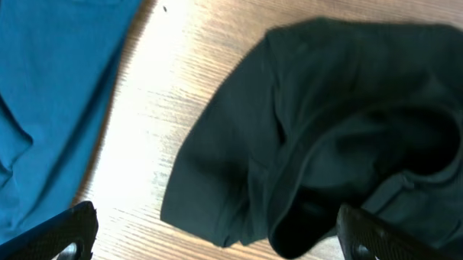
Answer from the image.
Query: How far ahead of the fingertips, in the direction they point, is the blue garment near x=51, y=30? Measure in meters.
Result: 0.124
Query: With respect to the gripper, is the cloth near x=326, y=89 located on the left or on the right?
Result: right
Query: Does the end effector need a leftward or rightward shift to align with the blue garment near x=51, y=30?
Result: left
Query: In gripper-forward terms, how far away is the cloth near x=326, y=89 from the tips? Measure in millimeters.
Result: 108
